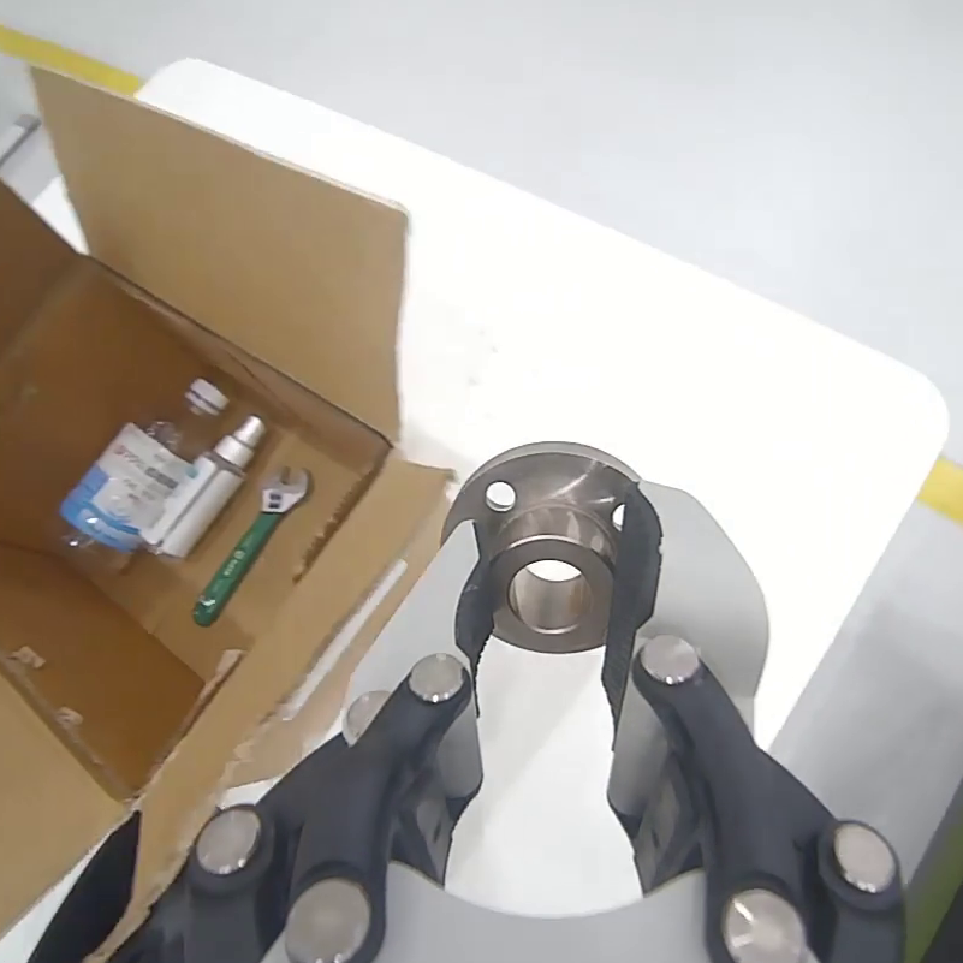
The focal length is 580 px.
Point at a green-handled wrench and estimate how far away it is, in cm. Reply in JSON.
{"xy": [284, 488], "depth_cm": 48.8}
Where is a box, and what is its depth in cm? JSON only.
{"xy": [0, 700], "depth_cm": 30.5}
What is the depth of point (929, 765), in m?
0.895
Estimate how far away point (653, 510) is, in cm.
11.1
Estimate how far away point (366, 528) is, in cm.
28.8
